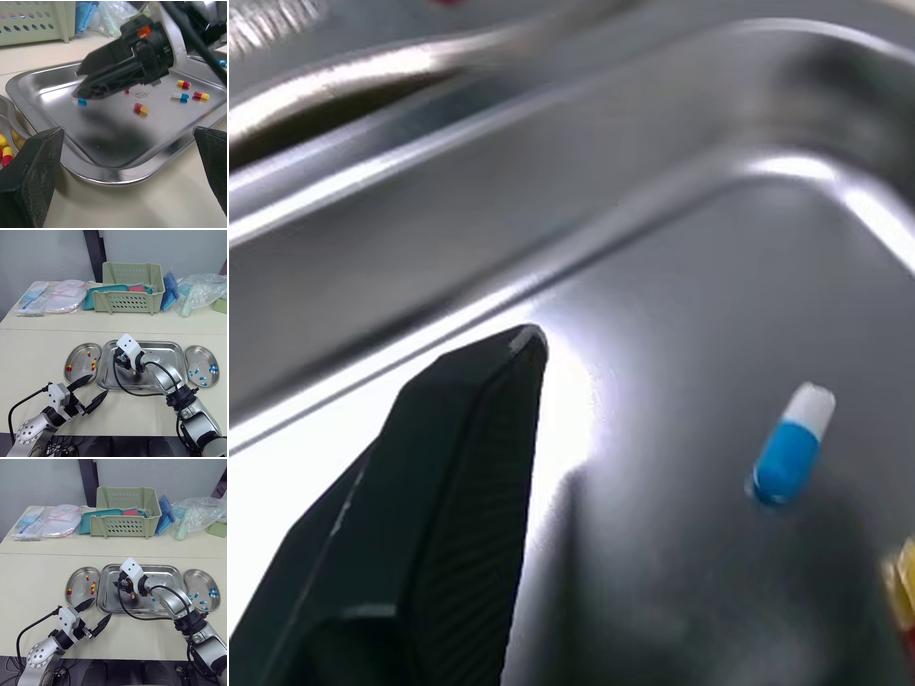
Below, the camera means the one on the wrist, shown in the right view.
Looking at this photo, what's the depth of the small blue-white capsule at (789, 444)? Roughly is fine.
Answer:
Close to 119 millimetres.
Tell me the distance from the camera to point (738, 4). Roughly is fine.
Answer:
Roughly 137 millimetres.
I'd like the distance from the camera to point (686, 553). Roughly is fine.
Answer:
Close to 118 millimetres.
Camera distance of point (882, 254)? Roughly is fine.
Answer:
141 millimetres or so.
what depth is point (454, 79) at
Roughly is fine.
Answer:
It's roughly 133 millimetres from the lens.
